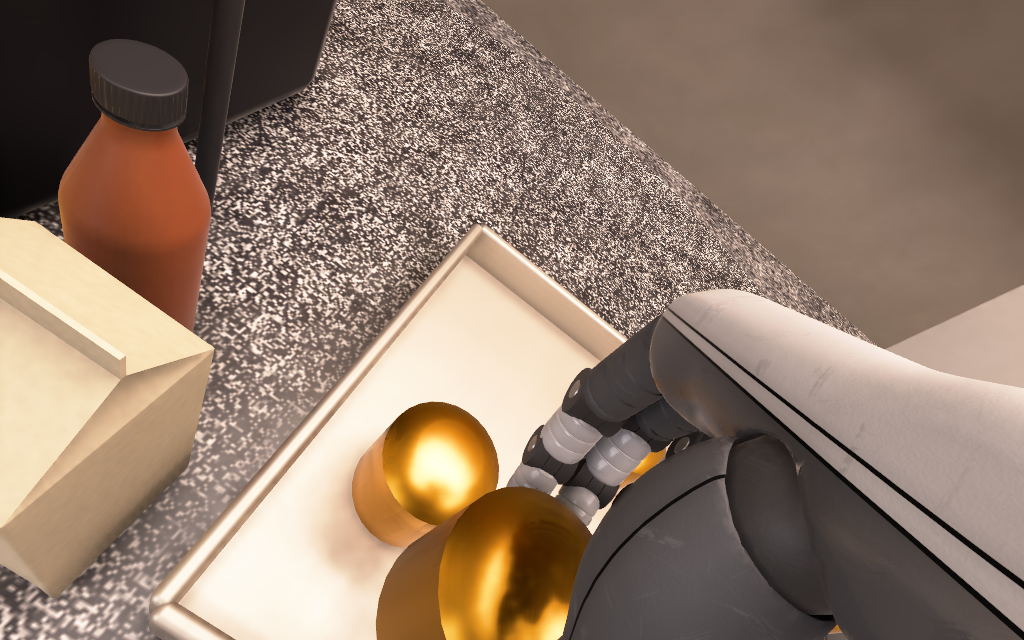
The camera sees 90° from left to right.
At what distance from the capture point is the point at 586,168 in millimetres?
841

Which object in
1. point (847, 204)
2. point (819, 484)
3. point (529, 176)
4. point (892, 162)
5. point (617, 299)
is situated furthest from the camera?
point (847, 204)

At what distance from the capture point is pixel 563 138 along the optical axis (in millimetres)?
854

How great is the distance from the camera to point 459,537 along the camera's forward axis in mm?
189

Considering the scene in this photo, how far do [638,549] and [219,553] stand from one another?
310 mm

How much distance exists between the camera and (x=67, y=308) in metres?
0.176

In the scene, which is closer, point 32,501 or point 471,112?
point 32,501

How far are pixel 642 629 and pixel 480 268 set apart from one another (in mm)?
485

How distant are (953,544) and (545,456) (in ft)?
0.564

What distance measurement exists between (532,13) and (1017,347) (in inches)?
55.58

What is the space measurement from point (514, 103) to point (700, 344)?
2.569 ft

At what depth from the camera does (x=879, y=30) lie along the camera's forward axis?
1.245 metres

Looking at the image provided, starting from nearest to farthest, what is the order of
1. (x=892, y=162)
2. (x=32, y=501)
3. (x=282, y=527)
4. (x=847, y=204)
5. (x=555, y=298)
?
(x=32, y=501)
(x=282, y=527)
(x=555, y=298)
(x=892, y=162)
(x=847, y=204)

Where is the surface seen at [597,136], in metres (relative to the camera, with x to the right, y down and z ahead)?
(0.154, -0.331, 0.925)

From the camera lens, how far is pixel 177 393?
0.723 ft

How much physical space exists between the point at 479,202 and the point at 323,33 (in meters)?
0.243

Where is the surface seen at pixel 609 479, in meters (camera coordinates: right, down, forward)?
(0.045, 0.073, 0.236)

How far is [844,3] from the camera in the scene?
1239 millimetres

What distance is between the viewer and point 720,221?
1.014m

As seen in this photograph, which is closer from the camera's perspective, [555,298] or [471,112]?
[555,298]

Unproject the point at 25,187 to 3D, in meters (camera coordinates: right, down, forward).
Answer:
(-0.318, -0.087, 0.335)

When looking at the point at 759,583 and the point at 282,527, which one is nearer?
the point at 759,583

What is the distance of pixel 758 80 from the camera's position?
4.590ft
